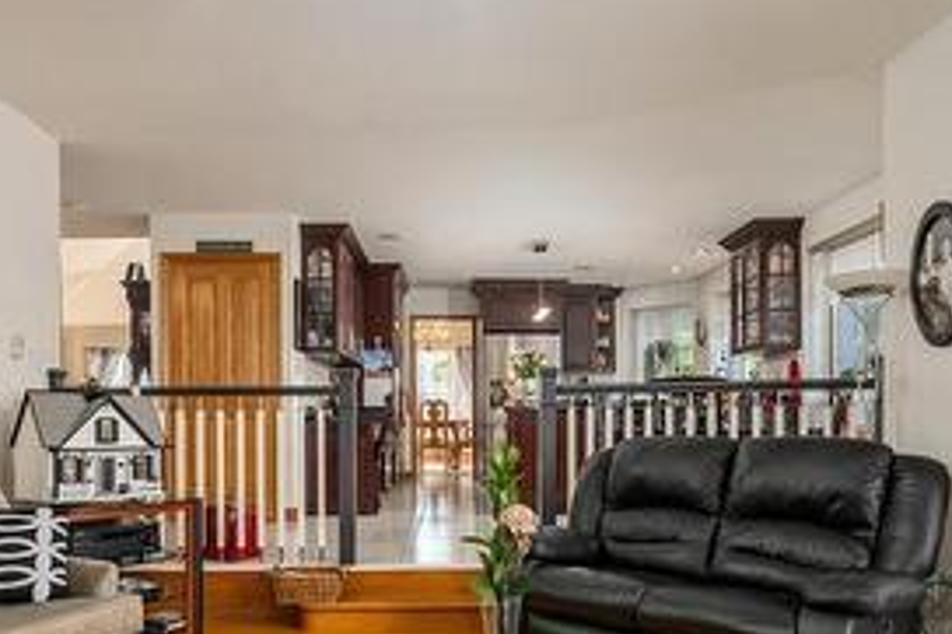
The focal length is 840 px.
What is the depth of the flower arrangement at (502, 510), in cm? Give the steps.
Opposite edges: (519, 452), (486, 601)
Real size ≈ 34.5 cm
Size in the image = √((519 − 486)² + (601 − 452)²) = 153 px
Distance = focal length × real size / size in the image = 840 × 34.5 / 153 = 189.4 cm
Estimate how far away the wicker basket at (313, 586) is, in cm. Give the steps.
Opposite edges: (272, 590), (344, 588)
Real size ≈ 36.7 cm
Size in the image = √((344 − 272)² + (590 − 588)²) = 72 px
Distance = focal length × real size / size in the image = 840 × 36.7 / 72 = 428.2 cm
